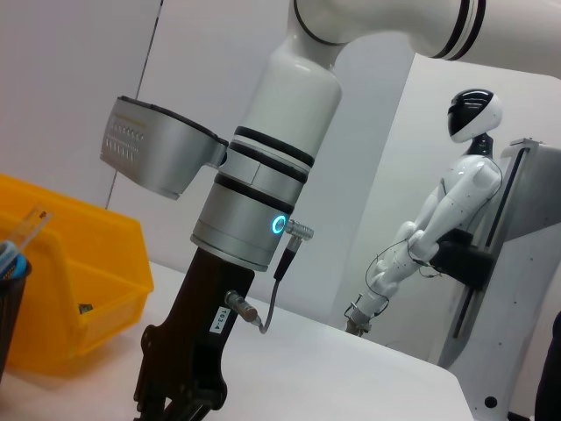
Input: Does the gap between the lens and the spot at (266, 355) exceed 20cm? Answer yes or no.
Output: yes
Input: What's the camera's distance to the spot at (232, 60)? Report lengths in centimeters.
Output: 83.7cm.
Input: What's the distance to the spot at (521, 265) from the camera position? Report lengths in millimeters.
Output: It's 1930mm away.
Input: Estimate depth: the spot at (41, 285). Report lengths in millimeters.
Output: Looks like 413mm.
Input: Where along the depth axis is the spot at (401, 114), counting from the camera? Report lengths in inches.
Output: Roughly 101.2in.
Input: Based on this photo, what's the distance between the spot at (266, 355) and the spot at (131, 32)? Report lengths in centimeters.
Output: 51.9cm
